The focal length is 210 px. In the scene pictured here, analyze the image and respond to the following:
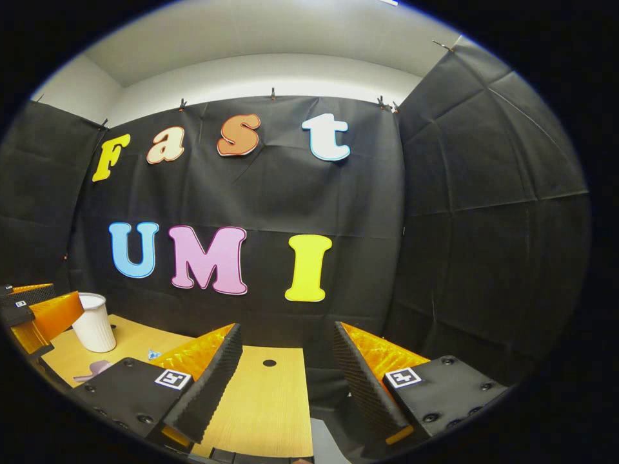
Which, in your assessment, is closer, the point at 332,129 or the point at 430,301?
the point at 430,301

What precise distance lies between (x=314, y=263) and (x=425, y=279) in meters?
0.440

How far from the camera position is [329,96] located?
34.61 inches

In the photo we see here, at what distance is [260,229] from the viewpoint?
0.802 metres

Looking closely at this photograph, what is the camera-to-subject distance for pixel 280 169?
816 mm

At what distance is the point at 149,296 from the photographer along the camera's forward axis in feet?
2.411

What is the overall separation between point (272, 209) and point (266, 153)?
285 mm

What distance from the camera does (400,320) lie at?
72.0 centimetres

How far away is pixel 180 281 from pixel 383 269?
34.66 inches

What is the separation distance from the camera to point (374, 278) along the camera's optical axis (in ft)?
2.683

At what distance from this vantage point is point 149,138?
0.757m

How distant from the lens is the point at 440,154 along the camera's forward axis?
1.957ft

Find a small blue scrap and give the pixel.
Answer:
[153,354]

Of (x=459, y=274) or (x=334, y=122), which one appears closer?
(x=459, y=274)

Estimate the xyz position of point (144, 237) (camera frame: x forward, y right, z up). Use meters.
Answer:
(0.737, -0.761, -0.024)

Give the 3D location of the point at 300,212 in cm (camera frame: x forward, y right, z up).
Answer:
(82.2, -3.6, 8.9)

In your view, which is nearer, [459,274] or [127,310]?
[459,274]

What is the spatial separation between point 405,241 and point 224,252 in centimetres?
75.6
